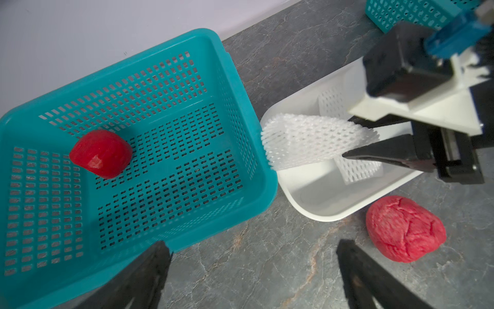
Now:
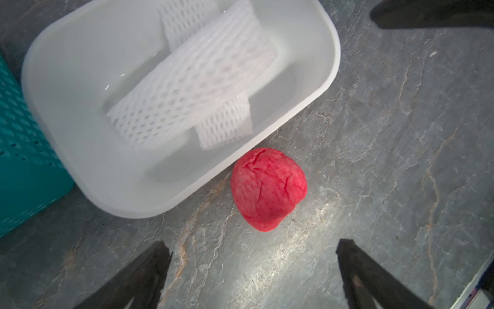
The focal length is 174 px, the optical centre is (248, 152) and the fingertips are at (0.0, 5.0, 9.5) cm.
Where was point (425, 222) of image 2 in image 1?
out of view
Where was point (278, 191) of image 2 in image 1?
[426, 230]
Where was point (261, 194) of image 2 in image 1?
[410, 229]
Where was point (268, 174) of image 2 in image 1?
[414, 216]
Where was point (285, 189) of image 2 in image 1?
[431, 230]
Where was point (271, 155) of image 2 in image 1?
[411, 202]
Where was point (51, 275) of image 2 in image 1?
[225, 248]
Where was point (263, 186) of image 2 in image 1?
[411, 223]
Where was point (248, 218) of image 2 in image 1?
[390, 246]
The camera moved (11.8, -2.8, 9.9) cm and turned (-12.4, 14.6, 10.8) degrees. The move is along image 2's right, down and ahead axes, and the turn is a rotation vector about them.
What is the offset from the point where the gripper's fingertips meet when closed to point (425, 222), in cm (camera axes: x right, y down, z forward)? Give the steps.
Same point in image 1: out of view, so can't triangulate
Estimated depth ≈ 22.4 cm
Right of the camera ≈ 22.9 cm
Down from the camera ≈ 8.6 cm
From the fingertips = (right, down, depth) − fingertips = (22.9, 8.6, 22.4) − (0.0, 5.0, 9.5) = (22.9, 3.6, 12.9) cm
Would closing now pinch that exact spot? no
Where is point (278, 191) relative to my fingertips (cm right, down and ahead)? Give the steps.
Same point in image 1: (426, 230)
Lens distortion: small
Without the rotation = (426, 230) rotated by (12.4, -14.6, -10.8) degrees = (353, 156)
Shift in x = 353 − 278 = 75 px
Pixels from centre = 353 − 248 = 105 px
Depth = (focal length × move right − pixels from centre × move ahead) ÷ shift = (174 × 11.8 − 105 × 9.9) ÷ 75 = (2053.2 − 1039.5) ÷ 75 = 1013.7 ÷ 75 = 13.5 cm
Right of the camera = (x − centre x) × depth ÷ focal length = (278 − 248) × 13.5 ÷ 174 = 2.3 cm
Down from the camera = (y − centre y) × depth ÷ focal length = (191 − 152) × 13.5 ÷ 174 = 3.0 cm
From the fingertips = (right, down, depth) − fingertips = (2.3, 3.0, 13.5) − (0.0, 5.0, 9.5) = (2.3, -2.0, 4.0) cm
Would closing now pinch that exact spot? no
